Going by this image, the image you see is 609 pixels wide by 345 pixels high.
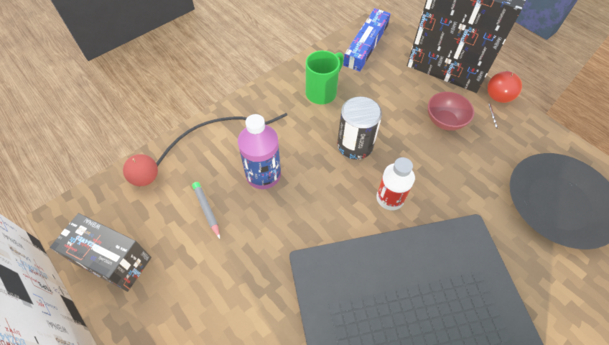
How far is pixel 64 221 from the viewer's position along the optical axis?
28.66 inches

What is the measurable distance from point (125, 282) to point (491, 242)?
0.620 m

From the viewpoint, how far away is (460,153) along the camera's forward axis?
2.659ft

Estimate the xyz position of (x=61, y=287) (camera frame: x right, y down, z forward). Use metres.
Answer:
(-0.454, 0.214, 0.746)

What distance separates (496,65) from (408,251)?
1.537 meters

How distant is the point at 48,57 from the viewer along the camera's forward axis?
1896 millimetres

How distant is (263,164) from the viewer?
2.270 feet

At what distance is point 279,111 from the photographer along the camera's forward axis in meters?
0.866

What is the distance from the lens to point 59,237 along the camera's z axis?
62.9cm

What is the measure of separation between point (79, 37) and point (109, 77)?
0.671 ft

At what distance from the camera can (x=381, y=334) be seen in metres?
0.617

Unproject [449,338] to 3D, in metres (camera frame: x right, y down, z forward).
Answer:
(0.223, 0.255, 0.616)

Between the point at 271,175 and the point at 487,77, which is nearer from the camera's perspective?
the point at 271,175

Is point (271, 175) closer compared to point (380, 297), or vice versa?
point (380, 297)

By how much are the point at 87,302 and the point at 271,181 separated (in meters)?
0.365

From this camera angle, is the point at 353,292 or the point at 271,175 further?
the point at 271,175

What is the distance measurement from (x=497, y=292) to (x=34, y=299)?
2.366 ft

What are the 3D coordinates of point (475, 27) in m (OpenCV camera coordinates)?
(0.334, -0.282, 0.780)

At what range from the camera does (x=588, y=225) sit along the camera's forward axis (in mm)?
724

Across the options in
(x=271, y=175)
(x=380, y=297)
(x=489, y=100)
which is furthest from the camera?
(x=489, y=100)

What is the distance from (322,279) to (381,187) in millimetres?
191

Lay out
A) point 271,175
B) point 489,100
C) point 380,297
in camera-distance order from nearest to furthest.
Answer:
point 380,297
point 271,175
point 489,100

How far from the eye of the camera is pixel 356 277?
665 mm
